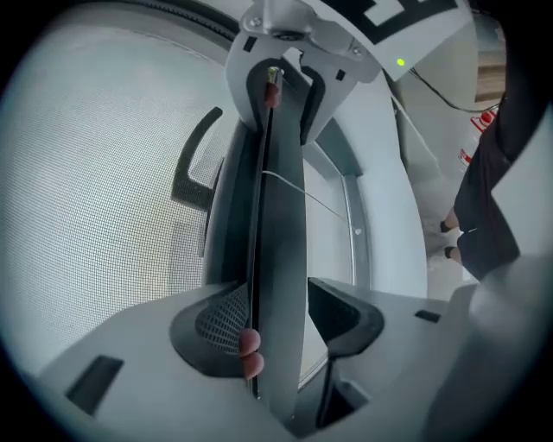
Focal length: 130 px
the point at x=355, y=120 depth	401 mm.
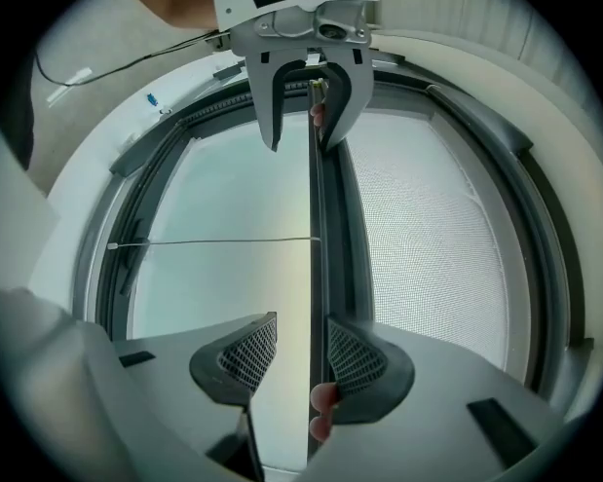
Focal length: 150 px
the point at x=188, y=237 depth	235 mm.
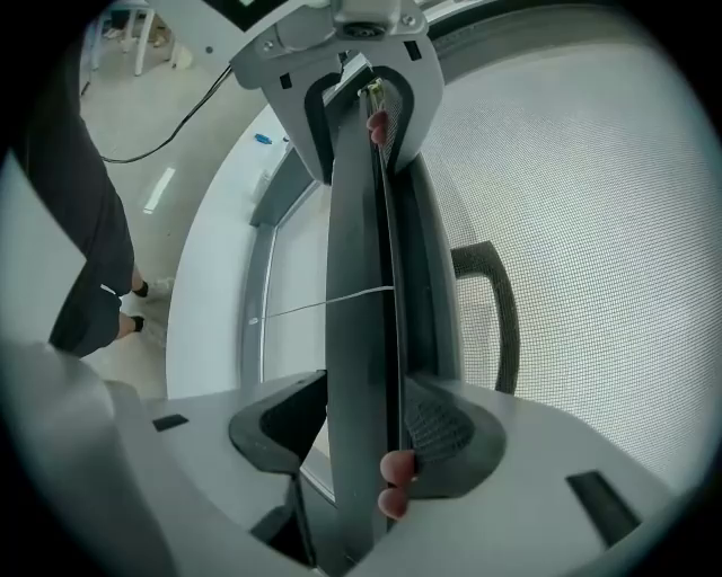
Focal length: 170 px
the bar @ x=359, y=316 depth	125 mm.
